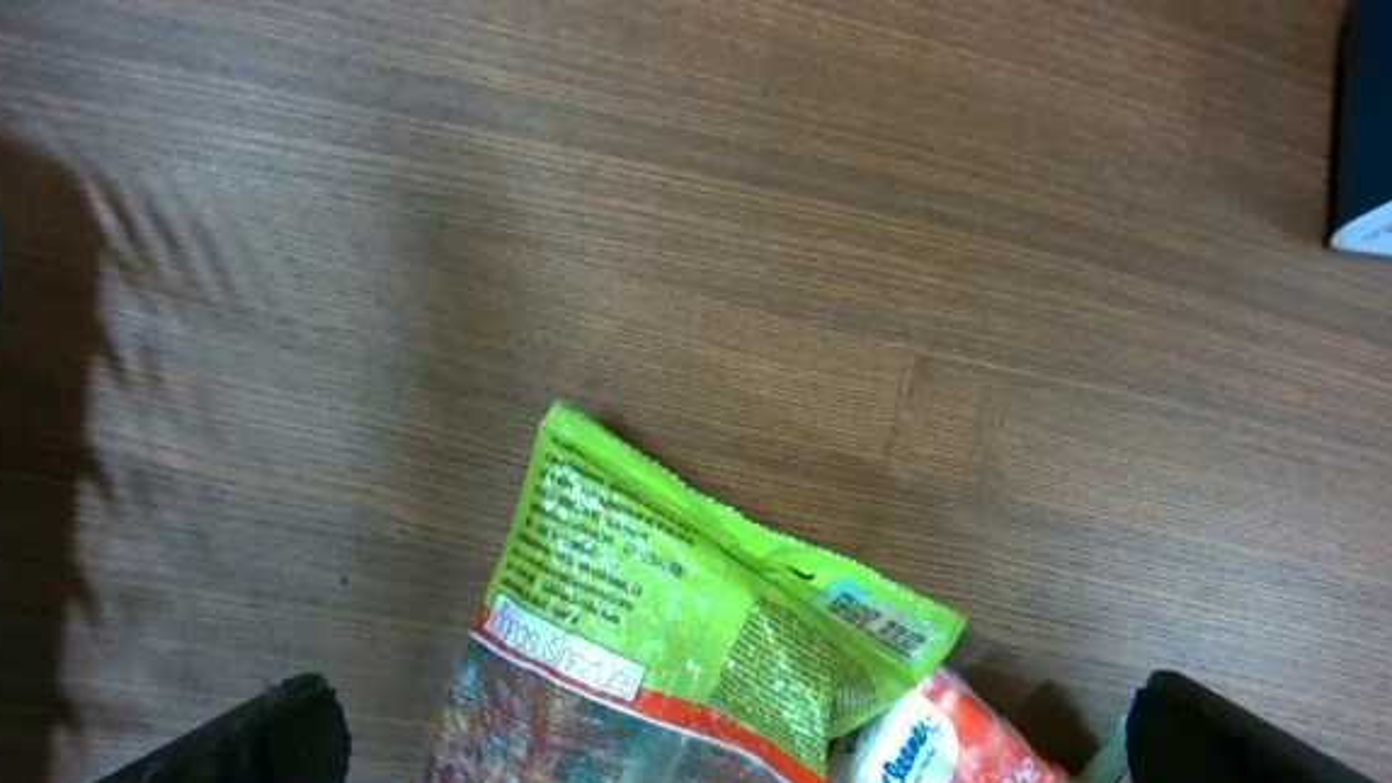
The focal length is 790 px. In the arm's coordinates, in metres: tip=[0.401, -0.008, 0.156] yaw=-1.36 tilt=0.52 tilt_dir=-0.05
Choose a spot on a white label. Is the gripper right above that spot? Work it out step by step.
White label: at (554, 646)
Spot straight below the gripper: (668, 577)
Gap right in the image ≈ -0.031 m
Gap up in the image ≈ -0.020 m
Image right, in the arm's axes = (cos(yaw), sin(yaw)) = (cos(-1.36), sin(-1.36)) = (0.209, -0.978)
Image up, in the arm's axes = (-sin(yaw), cos(yaw)) = (0.978, 0.209)
Move = gap right × image right + gap up × image up = -0.031 × (0.209, -0.978) + (-0.020) × (0.978, 0.209) = (-0.026, 0.026) m
New position = tip + move = (0.401, -0.008) + (-0.026, 0.026) = (0.375, 0.018) m
Length of the move = √((-0.026)² + 0.026²) = 0.037 m
Lined up (within 0.02 m)? 0.037 ≥ 0.02, so no
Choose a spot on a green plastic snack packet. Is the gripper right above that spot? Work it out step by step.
Green plastic snack packet: at (694, 643)
Spot straight below the gripper: (668, 577)
Gap right in the image ≈ 0.008 m
Gap up in the image ≈ -0.018 m
Image right, in the arm's axes = (cos(yaw), sin(yaw)) = (cos(-1.36), sin(-1.36)) = (0.209, -0.978)
Image up, in the arm's axes = (-sin(yaw), cos(yaw)) = (0.978, 0.209)
Move = gap right × image right + gap up × image up = 0.008 × (0.209, -0.978) + (-0.018) × (0.978, 0.209) = (-0.016, -0.012) m
New position = tip + move = (0.401, -0.008) + (-0.016, -0.012) = (0.385, -0.020) m
Length of the move = √((-0.016)² + (-0.012)²) = 0.02000 m
Lined up (within 0.02 m)? 0.02000 ≥ 0.02, so no
